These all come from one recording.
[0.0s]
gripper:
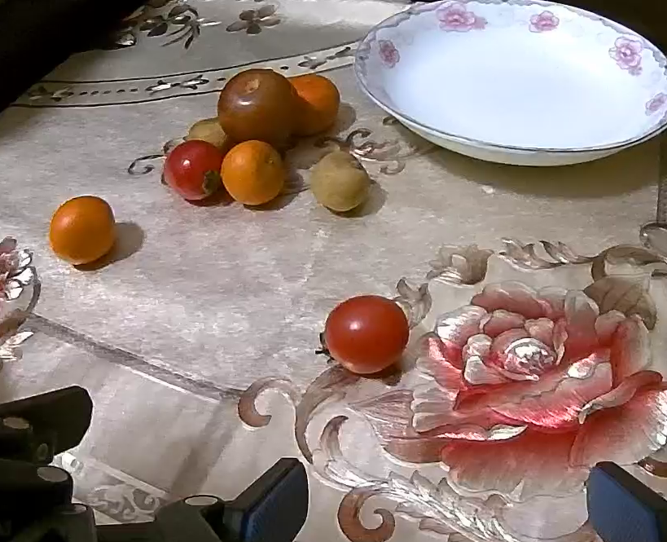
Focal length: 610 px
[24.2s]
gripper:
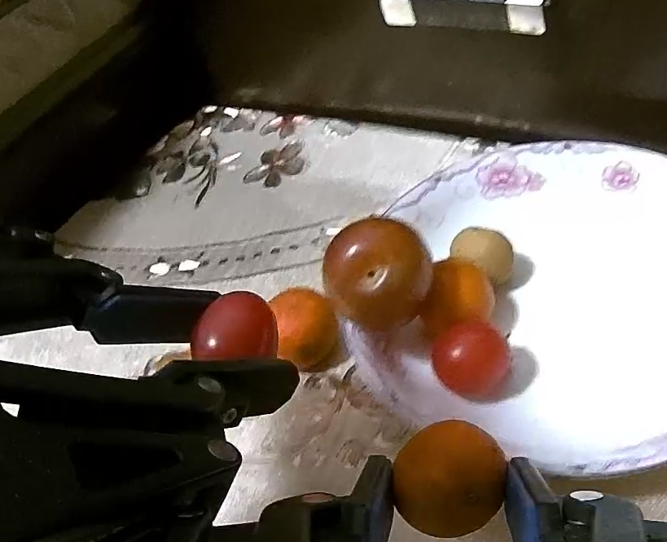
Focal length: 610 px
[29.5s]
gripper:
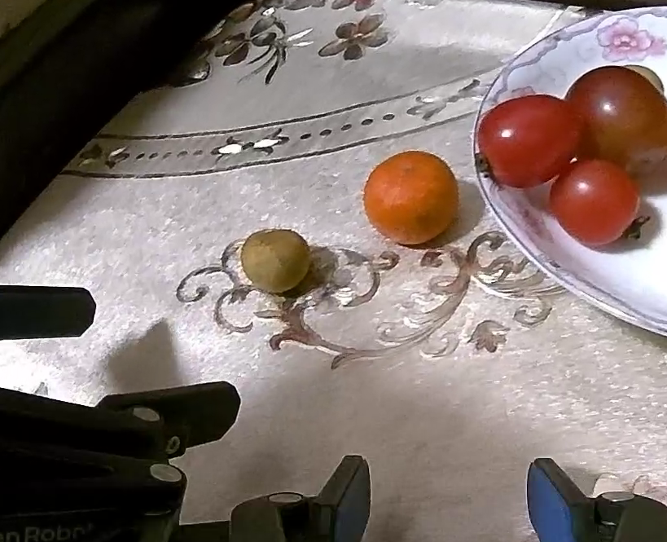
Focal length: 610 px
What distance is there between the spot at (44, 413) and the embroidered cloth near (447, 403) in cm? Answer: 11.9
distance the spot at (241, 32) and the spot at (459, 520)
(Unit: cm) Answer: 34.0
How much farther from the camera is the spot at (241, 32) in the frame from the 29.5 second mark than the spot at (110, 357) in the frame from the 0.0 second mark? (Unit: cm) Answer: 15.0
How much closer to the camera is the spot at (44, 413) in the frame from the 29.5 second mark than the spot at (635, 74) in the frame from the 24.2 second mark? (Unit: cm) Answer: 14.1
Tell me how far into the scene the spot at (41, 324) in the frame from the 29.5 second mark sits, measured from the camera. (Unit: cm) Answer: 20.0
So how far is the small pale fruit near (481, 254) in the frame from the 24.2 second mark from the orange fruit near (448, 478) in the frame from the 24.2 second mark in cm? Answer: 13.7
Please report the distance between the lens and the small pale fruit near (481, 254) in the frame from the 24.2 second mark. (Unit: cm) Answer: 24.5
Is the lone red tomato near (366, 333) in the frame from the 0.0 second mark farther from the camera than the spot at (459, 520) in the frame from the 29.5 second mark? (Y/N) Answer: Y
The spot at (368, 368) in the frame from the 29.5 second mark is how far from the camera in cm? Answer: 20.1
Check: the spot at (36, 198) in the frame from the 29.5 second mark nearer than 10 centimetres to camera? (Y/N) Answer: N
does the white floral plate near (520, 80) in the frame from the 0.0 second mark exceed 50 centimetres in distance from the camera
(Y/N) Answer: N
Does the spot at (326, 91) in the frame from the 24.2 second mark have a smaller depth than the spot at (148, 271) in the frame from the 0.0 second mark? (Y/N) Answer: N
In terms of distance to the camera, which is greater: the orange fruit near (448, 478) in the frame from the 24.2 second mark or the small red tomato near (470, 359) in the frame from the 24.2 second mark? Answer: small red tomato
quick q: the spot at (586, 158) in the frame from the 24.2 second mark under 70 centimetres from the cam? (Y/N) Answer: Y
